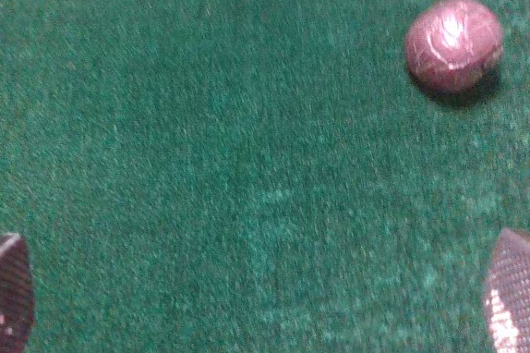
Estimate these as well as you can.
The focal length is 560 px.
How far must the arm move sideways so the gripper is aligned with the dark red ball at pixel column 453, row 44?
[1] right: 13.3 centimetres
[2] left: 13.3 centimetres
1
